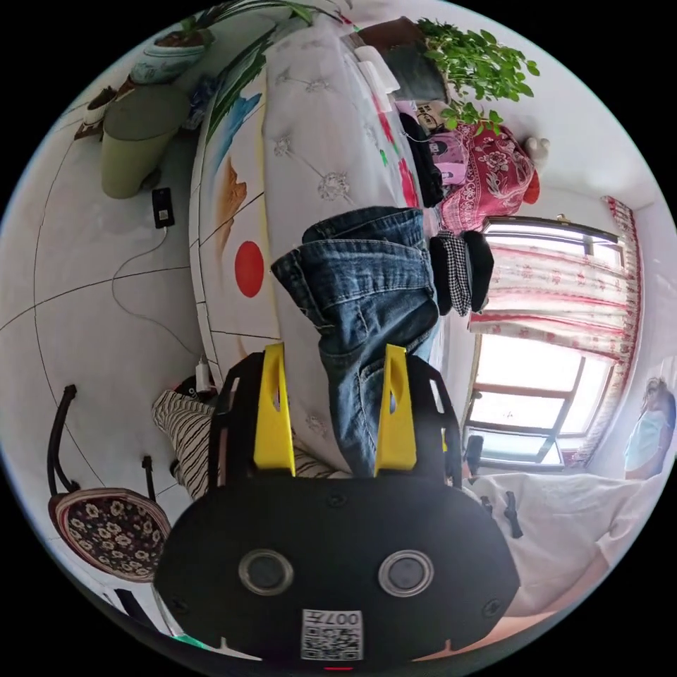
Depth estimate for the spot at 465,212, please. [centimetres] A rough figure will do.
~116cm
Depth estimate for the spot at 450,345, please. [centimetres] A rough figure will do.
~222cm
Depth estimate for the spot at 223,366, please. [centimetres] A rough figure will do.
~49cm
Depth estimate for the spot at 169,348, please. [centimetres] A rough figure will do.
~63cm
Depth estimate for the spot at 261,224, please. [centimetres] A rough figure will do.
~26cm
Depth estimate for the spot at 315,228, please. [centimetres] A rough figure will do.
~17cm
